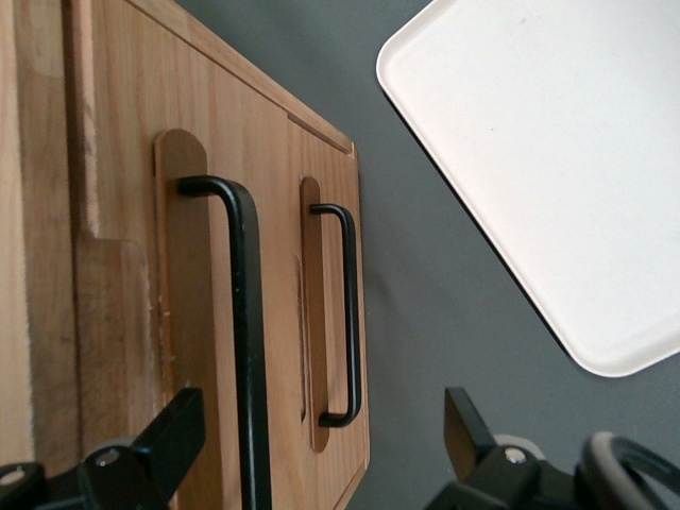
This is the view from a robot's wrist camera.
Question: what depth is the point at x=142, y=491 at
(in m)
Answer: 0.084 meters

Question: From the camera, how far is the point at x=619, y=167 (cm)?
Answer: 35.7 centimeters

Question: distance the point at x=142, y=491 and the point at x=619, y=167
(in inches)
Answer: 16.3 inches

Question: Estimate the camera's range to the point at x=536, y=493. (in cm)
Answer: 8.8 centimeters

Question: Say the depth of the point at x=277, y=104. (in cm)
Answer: 27.2 centimeters

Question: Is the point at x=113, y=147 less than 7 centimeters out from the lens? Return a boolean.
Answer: false

